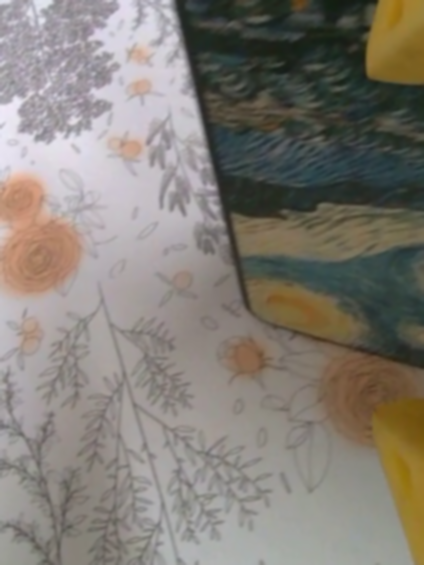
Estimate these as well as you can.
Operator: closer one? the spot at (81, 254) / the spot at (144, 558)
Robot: The spot at (144, 558)
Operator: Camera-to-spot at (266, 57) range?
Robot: ~5.3 inches
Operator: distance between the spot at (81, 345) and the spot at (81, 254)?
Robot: ~1.9 inches
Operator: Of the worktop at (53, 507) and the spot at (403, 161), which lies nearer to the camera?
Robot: The spot at (403, 161)
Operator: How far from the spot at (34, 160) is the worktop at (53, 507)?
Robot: ~7.4 inches
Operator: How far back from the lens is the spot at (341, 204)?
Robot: ~6.7 inches
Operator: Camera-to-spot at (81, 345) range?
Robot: ~10.3 inches
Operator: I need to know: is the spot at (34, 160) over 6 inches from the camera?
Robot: Yes
